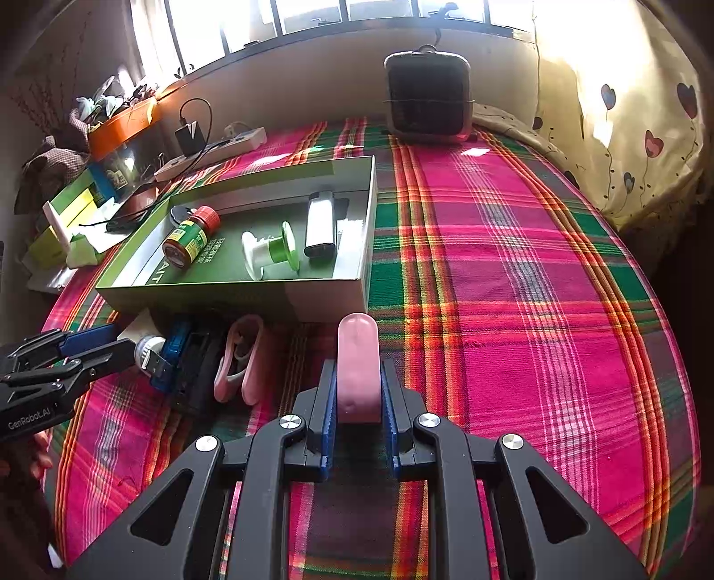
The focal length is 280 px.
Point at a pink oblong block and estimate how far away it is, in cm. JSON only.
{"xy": [358, 337], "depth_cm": 11.8}
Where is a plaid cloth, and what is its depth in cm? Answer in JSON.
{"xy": [509, 304], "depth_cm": 14.4}
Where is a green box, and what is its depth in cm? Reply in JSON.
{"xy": [328, 291], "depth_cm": 13.3}
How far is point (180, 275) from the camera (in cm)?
20.4
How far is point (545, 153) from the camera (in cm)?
30.5
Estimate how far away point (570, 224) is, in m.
0.185
